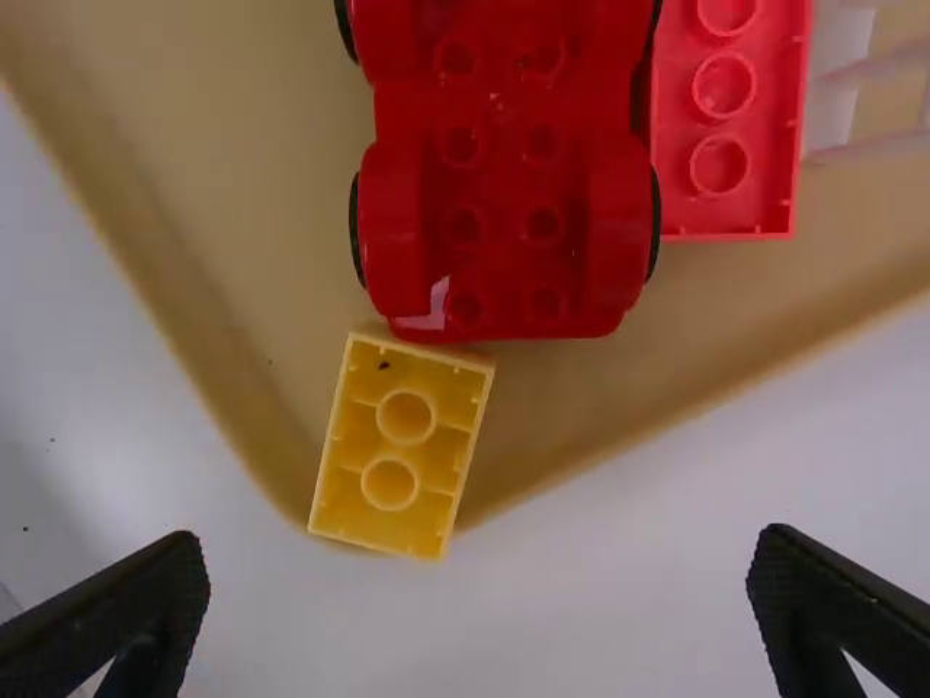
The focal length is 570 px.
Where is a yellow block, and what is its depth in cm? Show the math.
Location: (393, 447)
Endpoints: (327, 432), (470, 464)
Size in the image = sqrt((470 - 327)**2 + (464 - 432)**2) = 147 px
Physical size ~ 3.4 cm
Distance = focal length * physical size / size in the image = 570 * 3.4 / 147 = 13.2 cm
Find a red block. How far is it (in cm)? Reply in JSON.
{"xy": [724, 131], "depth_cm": 11.5}
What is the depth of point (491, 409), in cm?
14.6
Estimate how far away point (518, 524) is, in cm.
15.4
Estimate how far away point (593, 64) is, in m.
0.108
